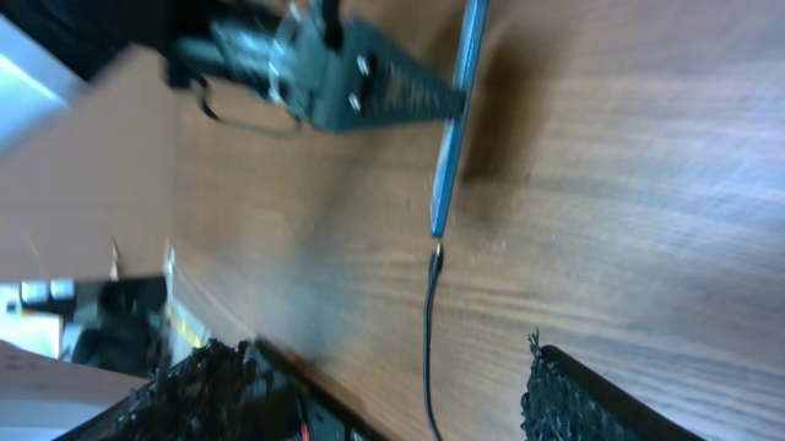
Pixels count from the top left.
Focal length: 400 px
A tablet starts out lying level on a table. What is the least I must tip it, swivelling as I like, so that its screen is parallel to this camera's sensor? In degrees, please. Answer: 44
